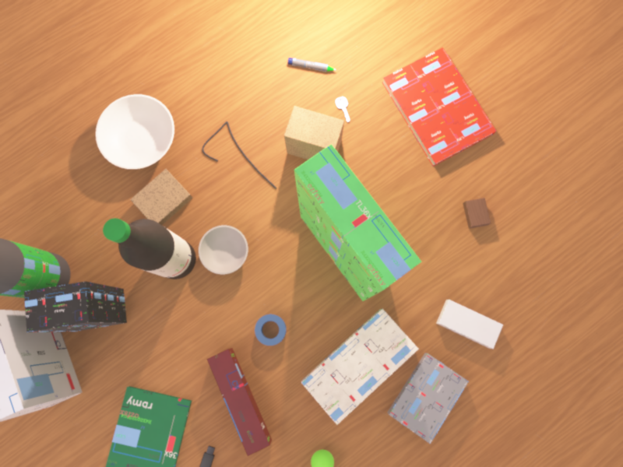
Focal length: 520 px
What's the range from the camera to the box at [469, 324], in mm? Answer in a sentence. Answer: The box at [469, 324] sits 927 mm from the camera.
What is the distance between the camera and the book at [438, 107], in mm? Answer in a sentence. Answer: Seen from the camera, the book at [438, 107] lies at a depth of 1001 mm.
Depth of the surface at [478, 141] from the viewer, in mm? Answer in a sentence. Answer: The range from the camera to the surface at [478, 141] is 1007 mm.
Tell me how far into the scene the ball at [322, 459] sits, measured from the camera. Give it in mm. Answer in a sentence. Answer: The estimated depth of the ball at [322, 459] from the camera is 873 mm.
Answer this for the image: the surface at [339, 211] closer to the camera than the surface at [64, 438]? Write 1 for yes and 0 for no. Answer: 1
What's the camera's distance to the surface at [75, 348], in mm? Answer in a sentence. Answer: Measured from the camera, the surface at [75, 348] is 946 mm away.
